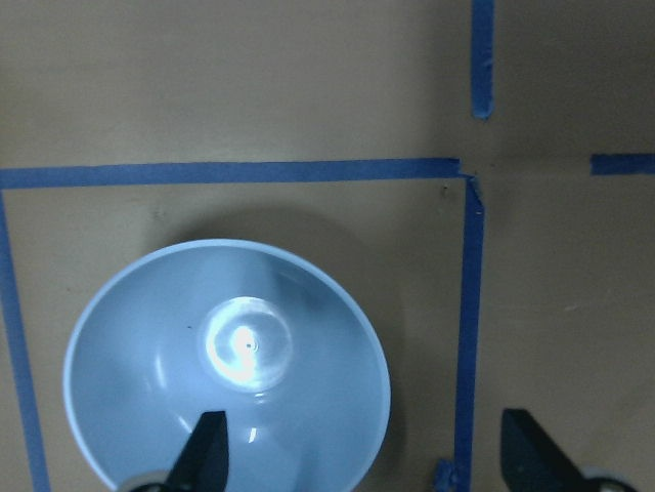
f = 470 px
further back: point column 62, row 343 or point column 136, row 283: point column 62, row 343
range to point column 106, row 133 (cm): 22.5
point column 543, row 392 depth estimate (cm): 25.2
